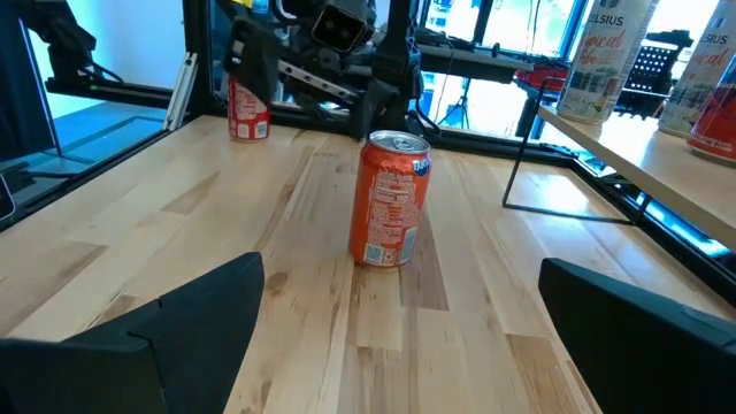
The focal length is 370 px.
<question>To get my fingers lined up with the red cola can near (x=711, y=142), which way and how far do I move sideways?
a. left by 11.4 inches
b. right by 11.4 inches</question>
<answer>b. right by 11.4 inches</answer>
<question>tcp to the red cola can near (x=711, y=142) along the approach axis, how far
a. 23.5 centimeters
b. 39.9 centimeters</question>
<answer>a. 23.5 centimeters</answer>
